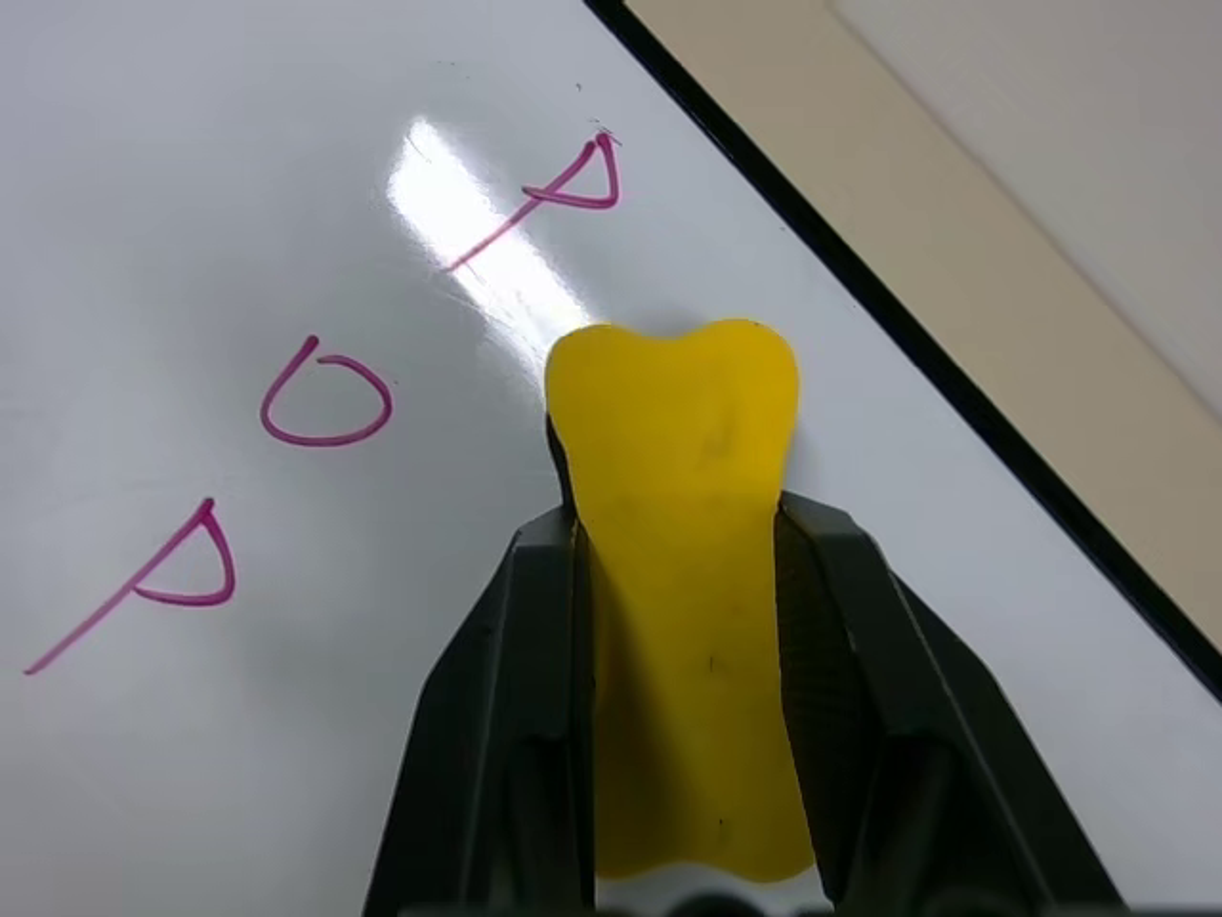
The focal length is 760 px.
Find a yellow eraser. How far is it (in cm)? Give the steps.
Location: (678, 575)
Opposite edges: (670, 339), (688, 860)
Size in the image = √((688 - 670)² + (860 - 339)²) = 521 px
True size ≈ 6.3 cm
Depth = focal length × true size / size in the image = 760 × 6.3 / 521 = 9.2 cm
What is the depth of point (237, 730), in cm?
11.5
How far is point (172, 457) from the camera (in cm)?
12.1
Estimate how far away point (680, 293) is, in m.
0.123
